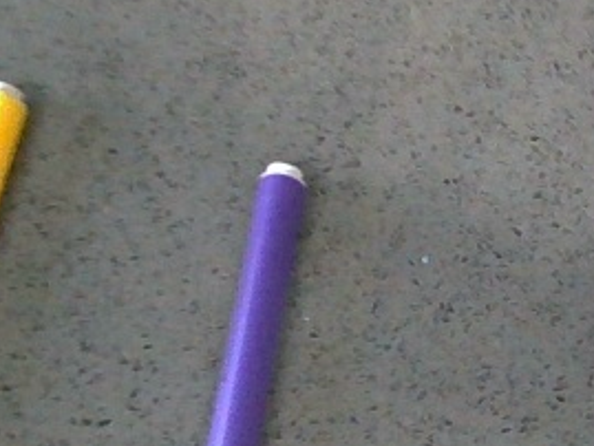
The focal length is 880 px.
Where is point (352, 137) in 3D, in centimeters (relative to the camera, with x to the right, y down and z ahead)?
(2.0, -2.9, 31.0)

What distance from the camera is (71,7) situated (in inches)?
12.85

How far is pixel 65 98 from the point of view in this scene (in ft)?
1.03

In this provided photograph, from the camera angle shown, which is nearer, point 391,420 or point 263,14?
point 391,420

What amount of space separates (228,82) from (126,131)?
0.128 feet

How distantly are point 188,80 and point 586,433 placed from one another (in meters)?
0.18

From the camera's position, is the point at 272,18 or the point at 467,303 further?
the point at 272,18

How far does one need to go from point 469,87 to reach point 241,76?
81 mm

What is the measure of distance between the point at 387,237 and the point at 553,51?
0.317 ft

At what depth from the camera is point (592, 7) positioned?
33.2cm

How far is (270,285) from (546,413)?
0.323 ft

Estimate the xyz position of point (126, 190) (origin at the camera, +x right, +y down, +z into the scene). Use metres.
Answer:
(-0.056, -0.010, 0.302)

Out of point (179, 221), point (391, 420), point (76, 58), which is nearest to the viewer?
point (391, 420)

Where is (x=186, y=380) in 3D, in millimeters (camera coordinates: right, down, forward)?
(-35, 50, 280)

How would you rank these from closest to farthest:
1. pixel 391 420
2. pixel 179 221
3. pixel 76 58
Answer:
pixel 391 420 < pixel 179 221 < pixel 76 58

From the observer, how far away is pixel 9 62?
0.32 meters

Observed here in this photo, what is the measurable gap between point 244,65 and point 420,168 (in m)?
0.07

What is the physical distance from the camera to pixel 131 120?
0.31m

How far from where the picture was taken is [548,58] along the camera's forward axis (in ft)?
1.06

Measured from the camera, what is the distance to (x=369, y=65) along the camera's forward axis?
32.1 centimetres

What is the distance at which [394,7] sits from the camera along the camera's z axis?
0.33 metres

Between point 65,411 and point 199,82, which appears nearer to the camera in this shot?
point 65,411

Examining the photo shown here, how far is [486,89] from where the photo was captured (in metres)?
0.32
